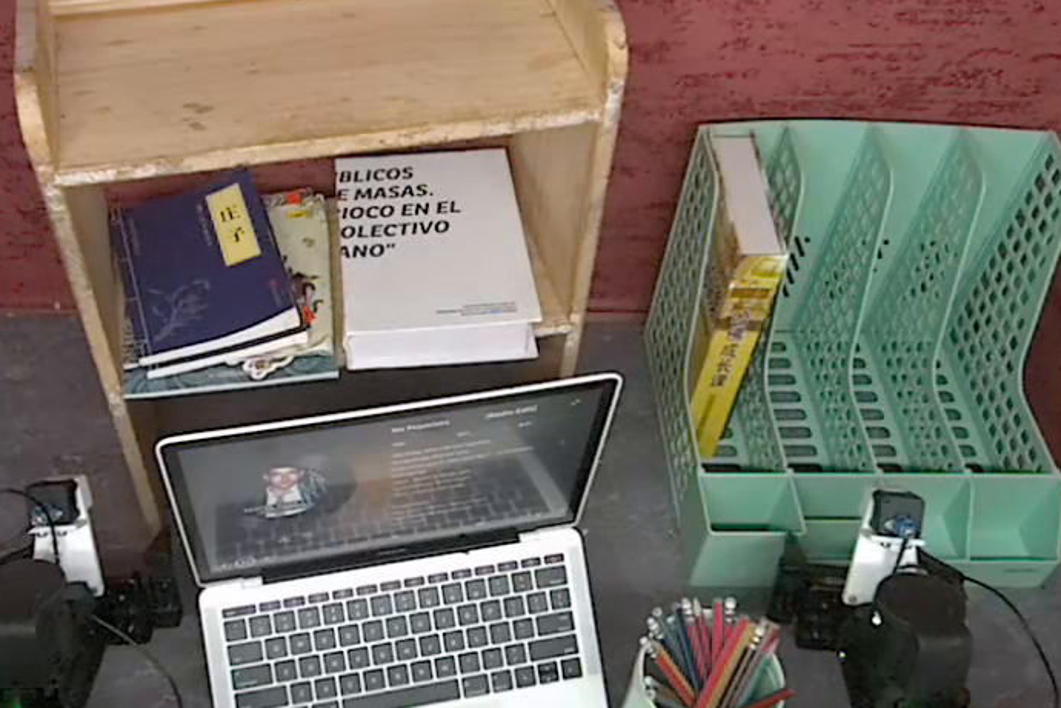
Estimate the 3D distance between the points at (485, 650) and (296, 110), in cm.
43.4
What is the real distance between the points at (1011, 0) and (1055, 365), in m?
0.396
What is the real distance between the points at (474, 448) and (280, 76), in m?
0.304
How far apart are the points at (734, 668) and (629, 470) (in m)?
0.323
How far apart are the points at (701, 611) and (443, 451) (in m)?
0.235
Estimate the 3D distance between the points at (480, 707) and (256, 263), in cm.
40.7
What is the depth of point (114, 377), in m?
0.878
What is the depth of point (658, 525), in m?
1.067
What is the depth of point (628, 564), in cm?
104.3
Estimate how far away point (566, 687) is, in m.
0.886
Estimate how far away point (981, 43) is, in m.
1.016
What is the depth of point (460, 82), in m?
0.788
